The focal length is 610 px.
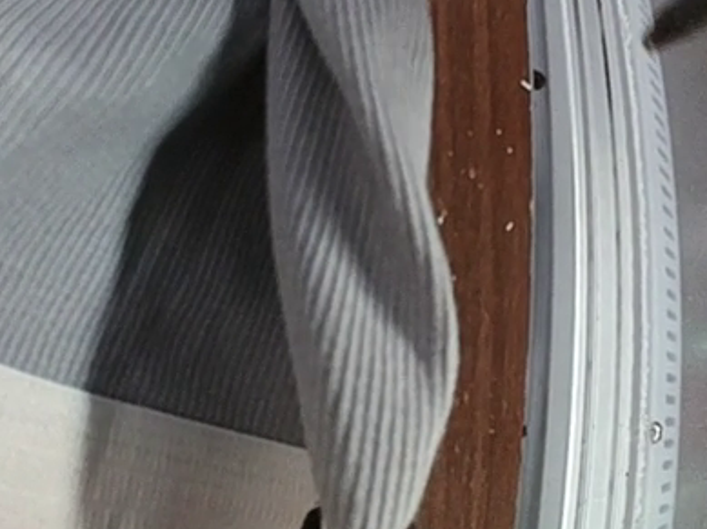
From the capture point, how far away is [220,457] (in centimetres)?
9.9

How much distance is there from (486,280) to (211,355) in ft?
0.328

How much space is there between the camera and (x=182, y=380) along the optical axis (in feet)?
0.317

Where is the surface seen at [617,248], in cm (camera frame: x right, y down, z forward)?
(11.5, -0.6, 25.0)

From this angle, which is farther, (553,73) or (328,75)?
(553,73)

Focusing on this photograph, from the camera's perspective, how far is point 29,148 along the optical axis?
7.9cm

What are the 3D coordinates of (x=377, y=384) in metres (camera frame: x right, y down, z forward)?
(0.003, 0.015, 0.077)

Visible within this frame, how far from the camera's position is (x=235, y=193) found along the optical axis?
0.104m

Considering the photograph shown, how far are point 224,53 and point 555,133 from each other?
6.77 inches

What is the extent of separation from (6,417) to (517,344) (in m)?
0.149

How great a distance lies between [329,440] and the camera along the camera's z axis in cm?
7.5

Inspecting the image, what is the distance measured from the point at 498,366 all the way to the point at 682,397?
0.606 ft

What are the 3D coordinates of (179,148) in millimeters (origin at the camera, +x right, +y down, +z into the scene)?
(-30, -20, 99)

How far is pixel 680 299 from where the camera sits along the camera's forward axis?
0.304 meters

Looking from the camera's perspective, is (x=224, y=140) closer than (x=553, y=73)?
Yes

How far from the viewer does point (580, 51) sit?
0.258 meters

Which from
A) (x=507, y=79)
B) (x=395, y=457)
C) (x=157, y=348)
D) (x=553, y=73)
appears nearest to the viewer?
(x=395, y=457)

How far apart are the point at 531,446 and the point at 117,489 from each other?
0.158 m

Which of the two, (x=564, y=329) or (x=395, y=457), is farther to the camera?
(x=564, y=329)

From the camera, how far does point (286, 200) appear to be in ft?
0.282

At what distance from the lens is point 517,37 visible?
0.211 meters

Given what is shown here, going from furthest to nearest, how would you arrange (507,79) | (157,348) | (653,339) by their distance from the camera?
(653,339)
(507,79)
(157,348)

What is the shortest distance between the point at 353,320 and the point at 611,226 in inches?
8.06
